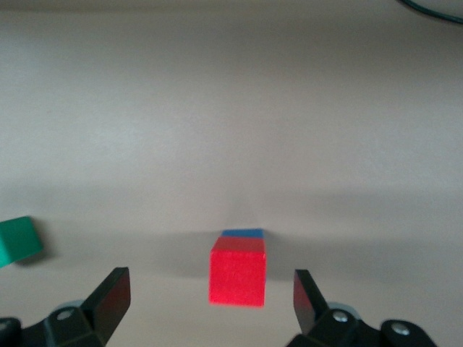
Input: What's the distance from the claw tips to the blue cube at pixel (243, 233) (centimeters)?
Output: 16 cm
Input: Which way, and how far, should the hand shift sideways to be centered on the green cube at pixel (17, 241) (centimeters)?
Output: Left 25 cm
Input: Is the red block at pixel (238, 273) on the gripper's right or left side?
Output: Right
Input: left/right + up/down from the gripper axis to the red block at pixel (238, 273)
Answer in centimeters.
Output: Right 2 cm, down 4 cm
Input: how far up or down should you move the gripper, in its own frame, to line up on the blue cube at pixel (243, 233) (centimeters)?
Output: Down 3 cm
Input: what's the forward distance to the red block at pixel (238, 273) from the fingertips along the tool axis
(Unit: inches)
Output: 3 in
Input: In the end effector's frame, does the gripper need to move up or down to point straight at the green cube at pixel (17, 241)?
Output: Down
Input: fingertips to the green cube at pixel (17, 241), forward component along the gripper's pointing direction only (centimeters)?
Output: 17 cm
